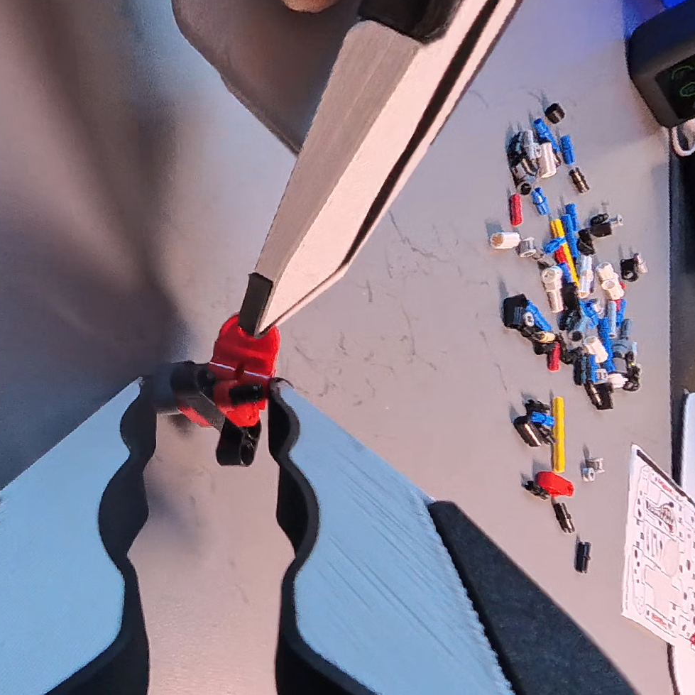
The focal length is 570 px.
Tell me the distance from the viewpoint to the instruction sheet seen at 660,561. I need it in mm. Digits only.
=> 395
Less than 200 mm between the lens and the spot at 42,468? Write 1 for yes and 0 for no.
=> 1
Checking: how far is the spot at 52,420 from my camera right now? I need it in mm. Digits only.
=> 125
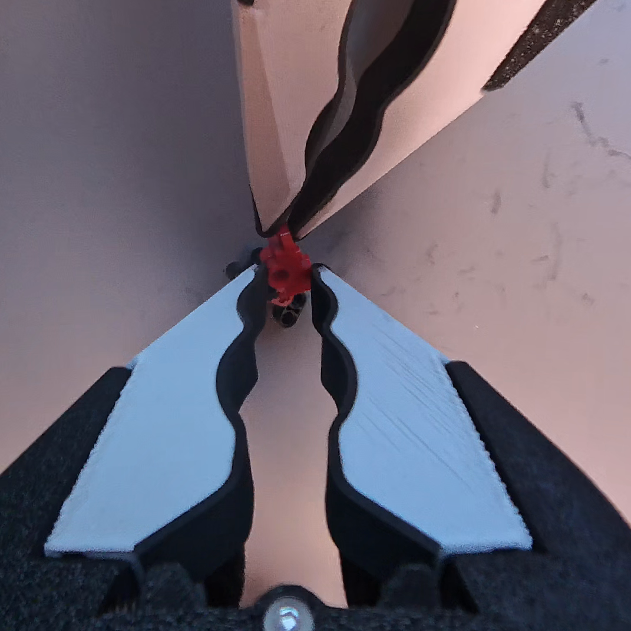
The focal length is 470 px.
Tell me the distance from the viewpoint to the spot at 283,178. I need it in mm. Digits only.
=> 123
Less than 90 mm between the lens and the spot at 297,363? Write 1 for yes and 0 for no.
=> 0
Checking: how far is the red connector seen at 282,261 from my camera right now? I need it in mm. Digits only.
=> 148
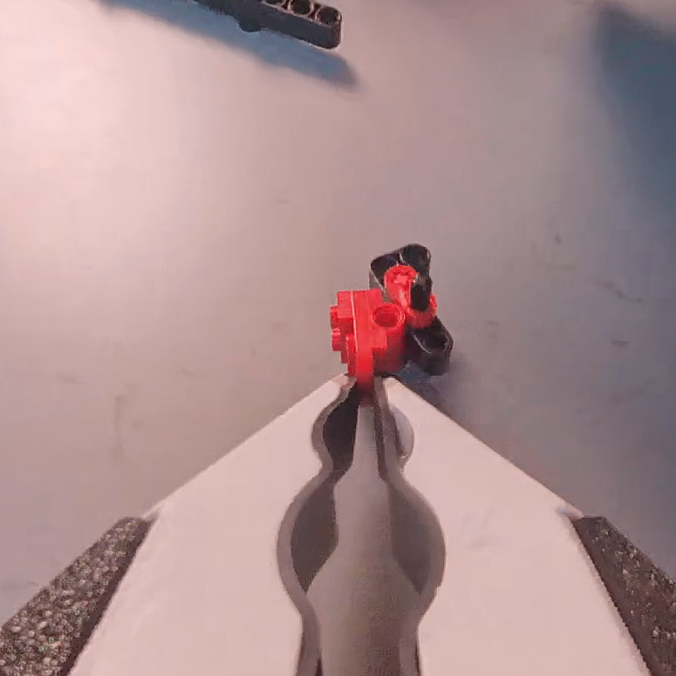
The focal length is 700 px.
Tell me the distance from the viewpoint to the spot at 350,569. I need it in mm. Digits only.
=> 151
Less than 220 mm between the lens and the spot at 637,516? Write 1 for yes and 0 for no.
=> 1
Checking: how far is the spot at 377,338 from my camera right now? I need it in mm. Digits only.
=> 149
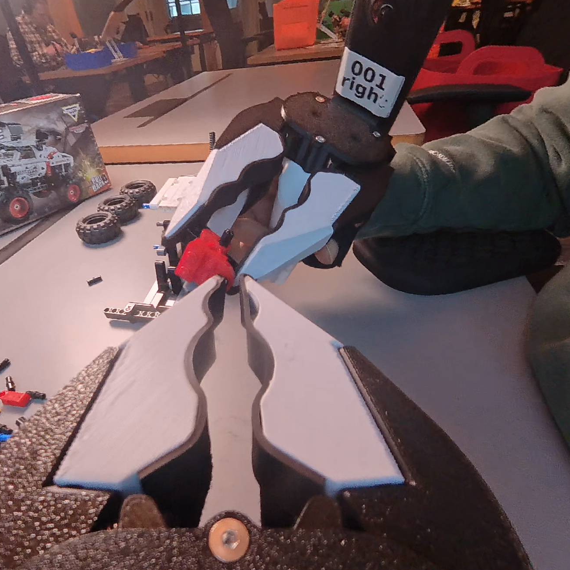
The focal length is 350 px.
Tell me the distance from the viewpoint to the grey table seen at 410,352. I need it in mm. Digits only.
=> 281
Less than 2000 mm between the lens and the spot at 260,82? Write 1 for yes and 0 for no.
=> 1
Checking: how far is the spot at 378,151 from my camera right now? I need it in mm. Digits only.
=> 228
